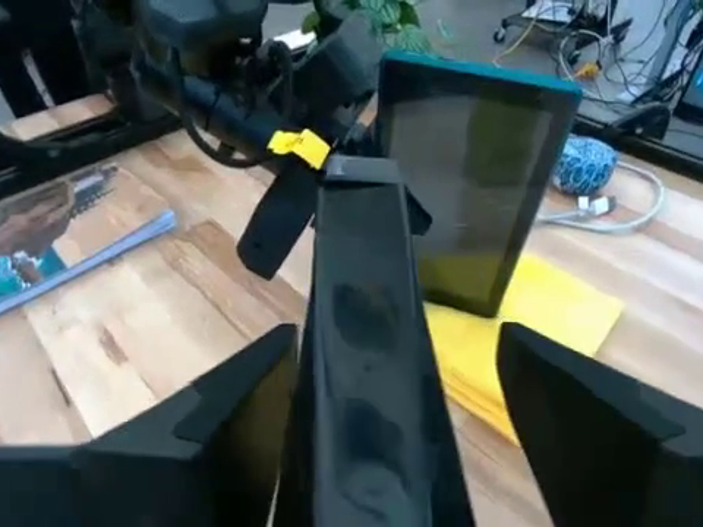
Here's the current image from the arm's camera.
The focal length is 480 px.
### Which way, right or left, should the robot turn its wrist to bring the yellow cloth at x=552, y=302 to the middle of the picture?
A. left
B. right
B

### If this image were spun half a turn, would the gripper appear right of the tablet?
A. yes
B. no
A

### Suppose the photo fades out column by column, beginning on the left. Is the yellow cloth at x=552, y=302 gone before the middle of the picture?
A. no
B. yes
A

